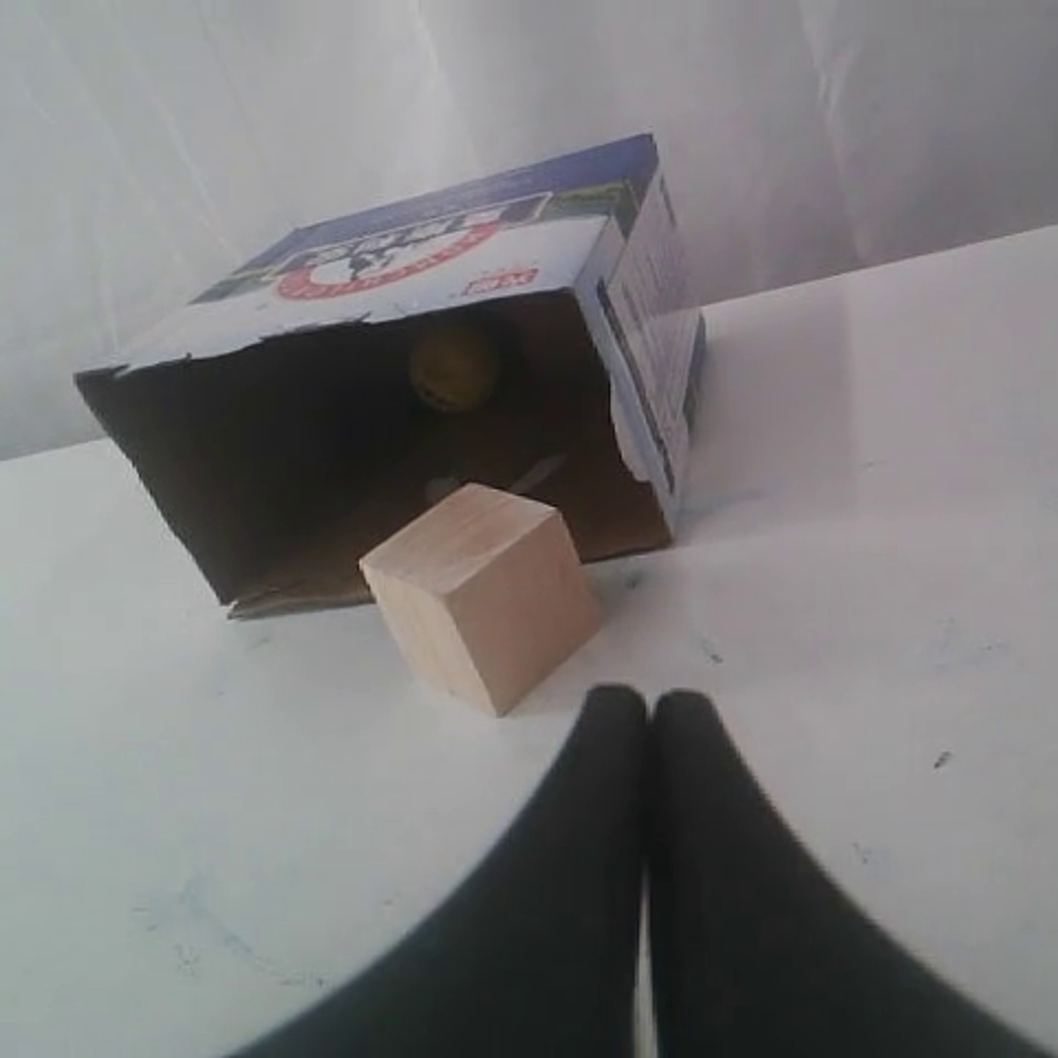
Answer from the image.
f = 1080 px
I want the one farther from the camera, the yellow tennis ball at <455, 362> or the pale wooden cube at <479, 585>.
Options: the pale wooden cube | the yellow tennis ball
the yellow tennis ball
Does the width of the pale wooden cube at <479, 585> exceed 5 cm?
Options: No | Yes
Yes
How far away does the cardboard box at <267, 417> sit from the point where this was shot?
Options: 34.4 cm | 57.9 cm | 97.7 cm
57.9 cm
